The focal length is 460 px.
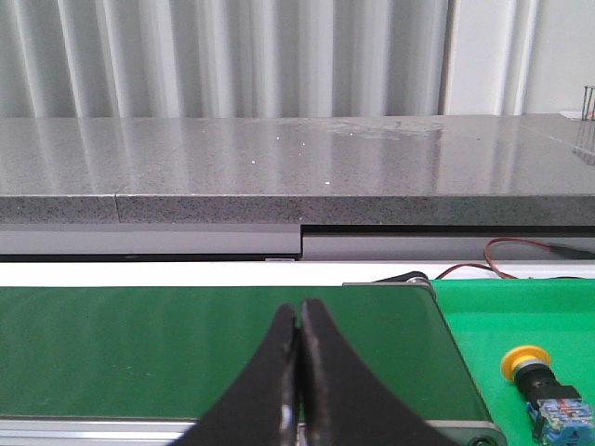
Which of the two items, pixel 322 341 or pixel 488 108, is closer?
pixel 322 341

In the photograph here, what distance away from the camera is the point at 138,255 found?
59.4 centimetres

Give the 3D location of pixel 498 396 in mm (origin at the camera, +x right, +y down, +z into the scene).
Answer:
(163, 147, 369)

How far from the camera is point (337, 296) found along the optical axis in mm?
381

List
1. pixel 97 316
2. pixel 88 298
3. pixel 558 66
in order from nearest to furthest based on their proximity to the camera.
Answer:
pixel 97 316 → pixel 88 298 → pixel 558 66

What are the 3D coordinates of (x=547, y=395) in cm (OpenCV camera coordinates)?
(17.8, 12.9, 32.6)

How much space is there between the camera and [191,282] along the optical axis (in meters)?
0.55

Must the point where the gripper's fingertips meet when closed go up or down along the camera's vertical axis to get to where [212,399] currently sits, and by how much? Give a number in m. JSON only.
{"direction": "down", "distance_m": 0.080}

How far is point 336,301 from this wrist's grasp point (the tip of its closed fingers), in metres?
0.26

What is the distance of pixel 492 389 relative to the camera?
0.38m

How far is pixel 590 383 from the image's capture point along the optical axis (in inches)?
14.87

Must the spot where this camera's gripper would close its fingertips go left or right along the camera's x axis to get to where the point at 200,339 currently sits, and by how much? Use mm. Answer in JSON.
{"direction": "left", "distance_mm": 71}

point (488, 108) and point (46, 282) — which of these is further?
point (488, 108)

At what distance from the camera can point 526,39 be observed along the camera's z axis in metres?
1.01

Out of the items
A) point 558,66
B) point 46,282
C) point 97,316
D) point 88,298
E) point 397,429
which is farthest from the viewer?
point 558,66

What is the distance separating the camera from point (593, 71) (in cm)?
104.0

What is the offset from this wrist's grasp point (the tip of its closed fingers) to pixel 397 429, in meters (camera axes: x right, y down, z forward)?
(0.011, -0.003, -0.054)

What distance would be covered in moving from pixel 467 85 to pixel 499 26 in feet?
0.44

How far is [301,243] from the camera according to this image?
0.59 m

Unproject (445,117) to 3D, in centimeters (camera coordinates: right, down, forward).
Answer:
(34.6, -21.7, 105.2)

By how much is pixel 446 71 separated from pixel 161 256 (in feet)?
2.55

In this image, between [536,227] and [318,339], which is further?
[536,227]

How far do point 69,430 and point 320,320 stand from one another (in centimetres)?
23.2

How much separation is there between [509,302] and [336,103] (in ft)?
2.25

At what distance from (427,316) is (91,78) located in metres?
0.96

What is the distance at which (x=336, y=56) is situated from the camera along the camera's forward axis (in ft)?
3.33

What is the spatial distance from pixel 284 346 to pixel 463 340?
1.283ft
